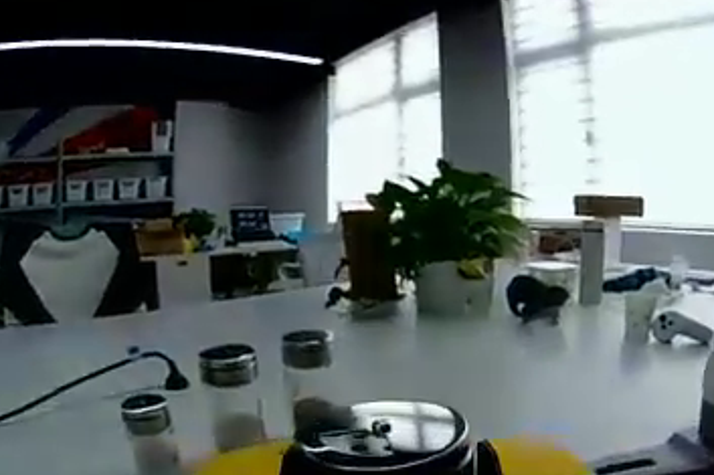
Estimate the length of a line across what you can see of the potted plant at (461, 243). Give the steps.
True span: about 33.2 cm
Endpoints: (435, 177), (487, 309)
Apparent span = sqrt((487 - 435)^2 + (309 - 177)^2) = 142 px
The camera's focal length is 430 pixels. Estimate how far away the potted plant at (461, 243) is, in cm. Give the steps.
Depth = focal length * true span / apparent span = 430 * 33.2 / 142 = 100.5 cm
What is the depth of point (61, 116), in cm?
367.6
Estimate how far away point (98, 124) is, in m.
3.97
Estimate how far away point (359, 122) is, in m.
3.95
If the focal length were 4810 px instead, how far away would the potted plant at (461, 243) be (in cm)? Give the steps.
Depth = focal length * true span / apparent span = 4810 * 33.2 / 142 = 1124.6 cm
